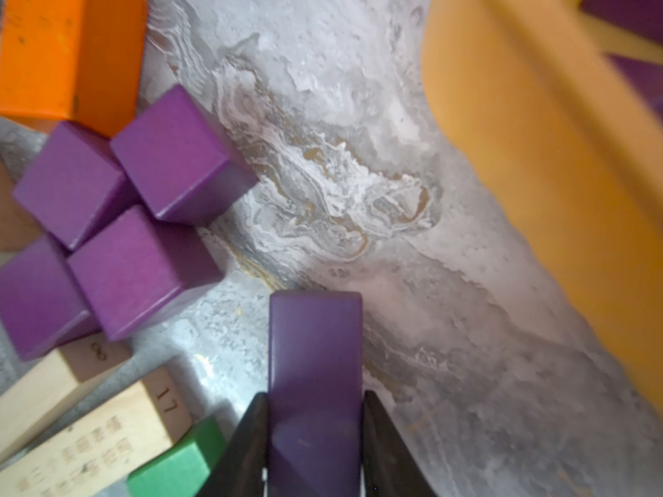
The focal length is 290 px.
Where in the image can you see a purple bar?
[315,343]

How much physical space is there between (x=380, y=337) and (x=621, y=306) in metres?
0.065

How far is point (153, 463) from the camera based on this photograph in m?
0.097

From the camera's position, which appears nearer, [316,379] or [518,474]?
[316,379]

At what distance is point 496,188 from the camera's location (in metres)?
0.094

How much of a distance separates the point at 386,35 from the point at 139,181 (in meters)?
0.102

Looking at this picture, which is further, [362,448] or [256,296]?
[256,296]

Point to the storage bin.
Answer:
(565, 206)

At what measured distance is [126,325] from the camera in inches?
3.29

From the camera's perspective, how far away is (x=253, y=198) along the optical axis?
11.2 centimetres

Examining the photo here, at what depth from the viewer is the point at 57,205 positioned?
0.277 ft

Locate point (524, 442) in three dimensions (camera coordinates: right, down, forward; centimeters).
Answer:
(6.8, 6.4, 10.8)

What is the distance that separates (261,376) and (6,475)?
9.9 cm

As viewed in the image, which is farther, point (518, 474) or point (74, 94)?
point (518, 474)

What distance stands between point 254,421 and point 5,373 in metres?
0.125

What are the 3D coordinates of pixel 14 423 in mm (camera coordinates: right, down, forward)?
(-106, 55, 89)

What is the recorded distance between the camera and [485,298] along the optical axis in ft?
0.358

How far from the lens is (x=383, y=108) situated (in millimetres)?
111

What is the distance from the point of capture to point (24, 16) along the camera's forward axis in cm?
8.6
